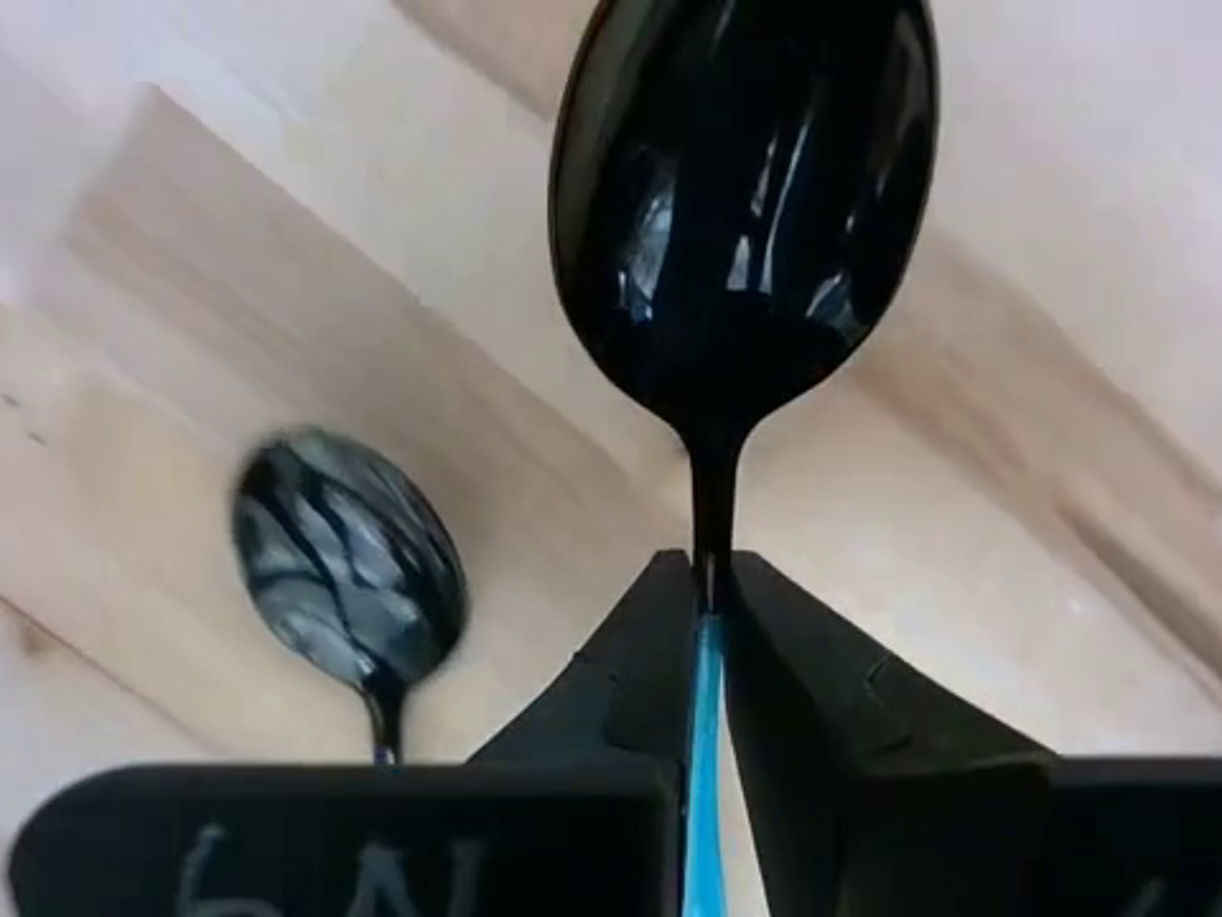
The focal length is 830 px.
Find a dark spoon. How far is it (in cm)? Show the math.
Pixel: (352, 569)
Endpoints: (258, 454), (434, 668)
Apparent size = sqrt((434 - 258)**2 + (668 - 454)**2) = 277 px
Real size ~ 4.3 cm
Distance from the camera = focal length * real size / apparent size = 830 * 4.3 / 277 = 12.9 cm
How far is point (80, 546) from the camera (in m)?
0.14
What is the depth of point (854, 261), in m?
0.09
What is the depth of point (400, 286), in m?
0.12
